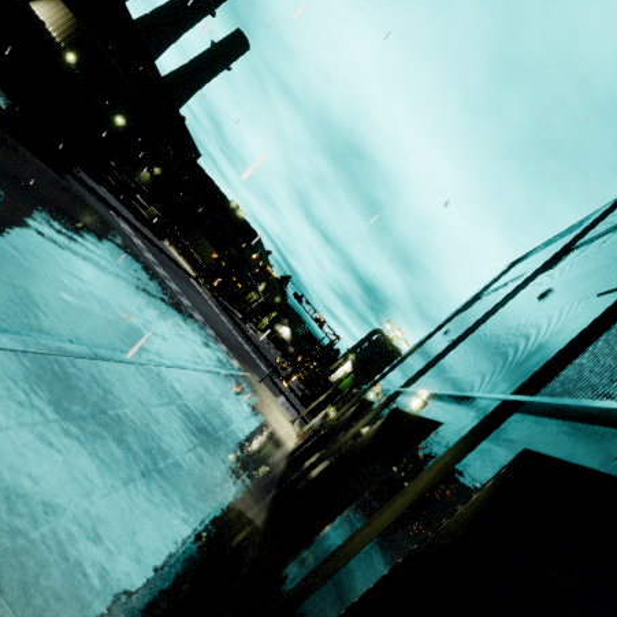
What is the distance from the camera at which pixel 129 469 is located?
6.75m

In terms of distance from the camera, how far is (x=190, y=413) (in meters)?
11.6

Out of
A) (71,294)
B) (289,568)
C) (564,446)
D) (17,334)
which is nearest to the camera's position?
(564,446)

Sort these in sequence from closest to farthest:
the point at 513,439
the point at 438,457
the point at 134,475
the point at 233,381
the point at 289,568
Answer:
the point at 513,439 < the point at 438,457 < the point at 289,568 < the point at 134,475 < the point at 233,381

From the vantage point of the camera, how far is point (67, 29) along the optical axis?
103 feet

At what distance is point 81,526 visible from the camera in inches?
194

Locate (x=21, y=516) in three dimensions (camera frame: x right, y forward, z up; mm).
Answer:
(-2840, 4300, -2070)

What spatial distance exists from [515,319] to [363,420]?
5415 millimetres

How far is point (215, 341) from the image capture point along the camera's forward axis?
96.2ft

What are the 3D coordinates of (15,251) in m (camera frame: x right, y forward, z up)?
(-6.68, 10.17, 1.27)

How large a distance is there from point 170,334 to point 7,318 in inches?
423

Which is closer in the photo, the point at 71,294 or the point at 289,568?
the point at 289,568

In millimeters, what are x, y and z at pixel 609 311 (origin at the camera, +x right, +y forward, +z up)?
(4178, 6009, -57)

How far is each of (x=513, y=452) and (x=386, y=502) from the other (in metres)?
1.81

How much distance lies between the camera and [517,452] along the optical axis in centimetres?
476

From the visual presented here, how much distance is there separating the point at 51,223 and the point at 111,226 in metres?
12.0

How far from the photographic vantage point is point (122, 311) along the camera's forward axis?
14.4 meters

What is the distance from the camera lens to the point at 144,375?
35.0 feet

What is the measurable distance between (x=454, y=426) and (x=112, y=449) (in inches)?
207

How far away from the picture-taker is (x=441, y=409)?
8655mm

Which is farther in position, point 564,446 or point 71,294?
point 71,294

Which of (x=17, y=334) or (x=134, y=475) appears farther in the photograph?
(x=17, y=334)

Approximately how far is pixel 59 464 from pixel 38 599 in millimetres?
1870
